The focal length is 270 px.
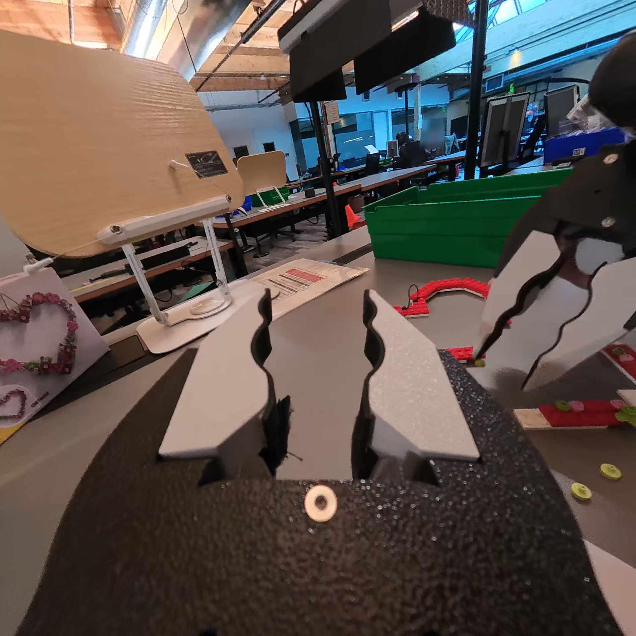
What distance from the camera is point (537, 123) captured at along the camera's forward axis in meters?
2.67

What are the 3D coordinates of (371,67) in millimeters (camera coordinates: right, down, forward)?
(122, -572, 609)

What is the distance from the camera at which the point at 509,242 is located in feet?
0.66

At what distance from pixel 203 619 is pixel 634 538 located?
0.21 m

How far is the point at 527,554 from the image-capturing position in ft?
0.15

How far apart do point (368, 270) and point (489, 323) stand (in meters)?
0.31

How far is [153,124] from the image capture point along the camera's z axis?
0.40 metres

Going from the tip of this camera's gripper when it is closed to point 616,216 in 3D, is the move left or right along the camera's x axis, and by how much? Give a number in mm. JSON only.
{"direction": "right", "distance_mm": 180}

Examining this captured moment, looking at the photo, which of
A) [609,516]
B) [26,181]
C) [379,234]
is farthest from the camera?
[379,234]

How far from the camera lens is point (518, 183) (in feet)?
1.60

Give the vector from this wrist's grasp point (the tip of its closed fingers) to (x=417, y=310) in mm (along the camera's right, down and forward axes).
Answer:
(125, 5, 183)

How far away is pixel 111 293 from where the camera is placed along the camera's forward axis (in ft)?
4.75

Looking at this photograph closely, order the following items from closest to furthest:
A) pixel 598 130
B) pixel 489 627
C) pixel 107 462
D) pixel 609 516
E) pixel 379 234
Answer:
pixel 489 627 → pixel 107 462 → pixel 609 516 → pixel 379 234 → pixel 598 130

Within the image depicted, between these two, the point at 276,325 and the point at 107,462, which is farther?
the point at 276,325

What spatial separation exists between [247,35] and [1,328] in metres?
5.86

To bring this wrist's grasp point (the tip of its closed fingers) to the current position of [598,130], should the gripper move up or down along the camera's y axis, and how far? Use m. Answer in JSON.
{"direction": "up", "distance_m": 0.868}

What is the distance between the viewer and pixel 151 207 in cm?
37.5

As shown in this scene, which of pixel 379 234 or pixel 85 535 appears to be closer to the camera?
pixel 85 535

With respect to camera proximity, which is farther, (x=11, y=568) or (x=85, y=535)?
(x=11, y=568)

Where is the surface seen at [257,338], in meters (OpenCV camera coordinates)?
(-0.022, 0.007, 0.099)

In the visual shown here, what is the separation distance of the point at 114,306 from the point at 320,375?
163.4 centimetres

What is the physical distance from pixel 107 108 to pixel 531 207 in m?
0.50

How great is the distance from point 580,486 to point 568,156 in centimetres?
185.9

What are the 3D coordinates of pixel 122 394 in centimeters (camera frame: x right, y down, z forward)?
(-23.4, 9.1, 31.8)

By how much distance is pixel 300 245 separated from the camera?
3989mm

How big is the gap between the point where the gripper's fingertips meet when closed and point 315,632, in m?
0.13

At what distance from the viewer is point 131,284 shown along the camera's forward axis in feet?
4.84
